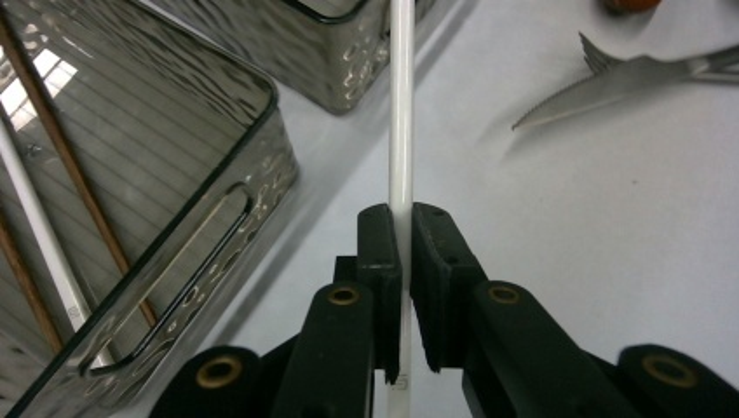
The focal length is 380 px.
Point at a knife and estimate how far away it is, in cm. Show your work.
Position in the image: (642, 74)
Opposite edges: (618, 64), (628, 94)
Span in pixels = sqrt((628 - 618)^2 + (94 - 64)^2) = 32 px
Physical span: about 1.8 cm
Distance = focal length * physical span / span in pixels = 380 * 1.8 / 32 = 21.4 cm
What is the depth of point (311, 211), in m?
0.203
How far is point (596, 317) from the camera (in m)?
0.193
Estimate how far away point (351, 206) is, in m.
0.204
